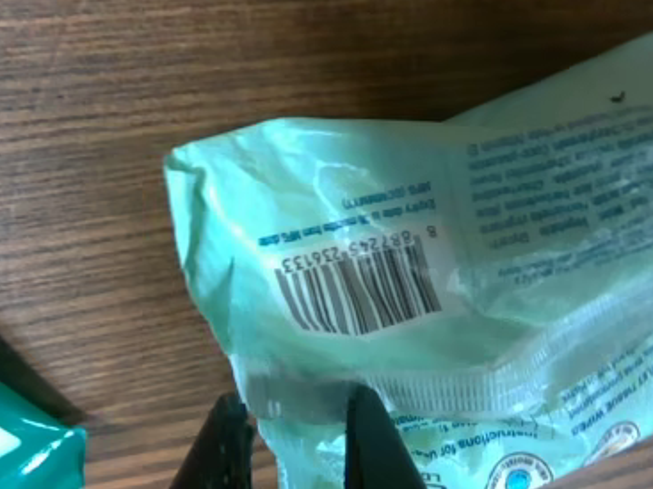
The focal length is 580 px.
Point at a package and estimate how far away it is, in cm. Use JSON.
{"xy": [524, 264], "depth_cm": 9.1}
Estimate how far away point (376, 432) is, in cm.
7.1
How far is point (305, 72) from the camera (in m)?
0.099
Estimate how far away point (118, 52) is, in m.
0.090
